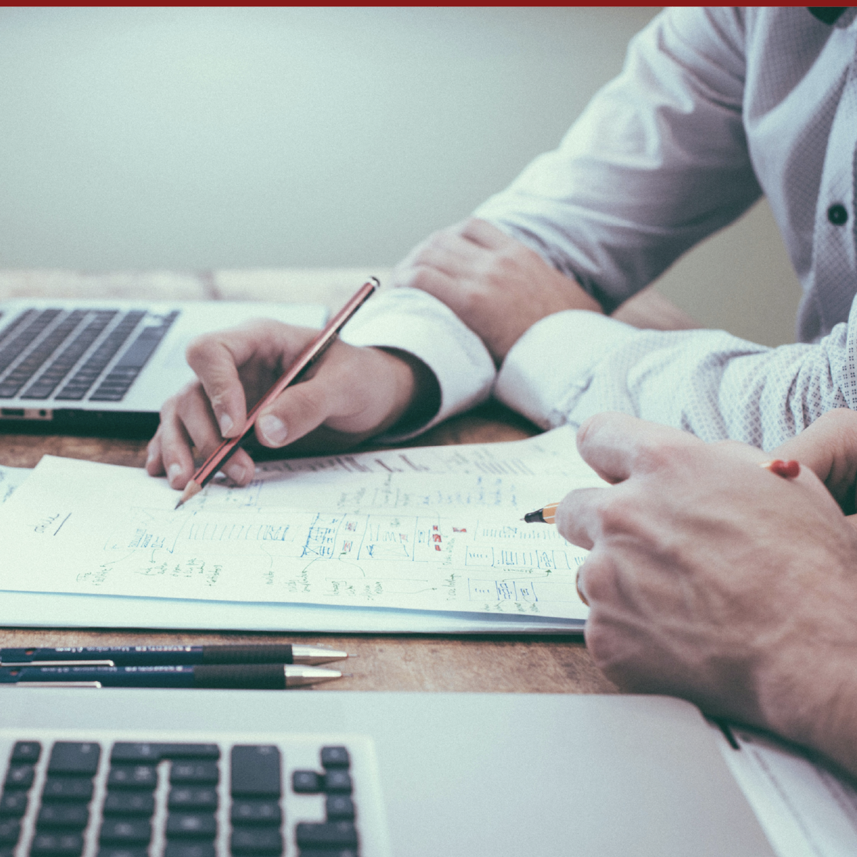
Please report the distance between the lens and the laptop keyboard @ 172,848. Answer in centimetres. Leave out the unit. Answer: 30.1
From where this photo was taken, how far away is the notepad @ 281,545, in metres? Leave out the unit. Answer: 0.443
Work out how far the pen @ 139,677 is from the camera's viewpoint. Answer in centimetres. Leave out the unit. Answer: 36.5
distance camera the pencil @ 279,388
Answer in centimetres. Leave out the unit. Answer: 50.8
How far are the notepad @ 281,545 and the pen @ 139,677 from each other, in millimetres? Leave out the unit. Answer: 97
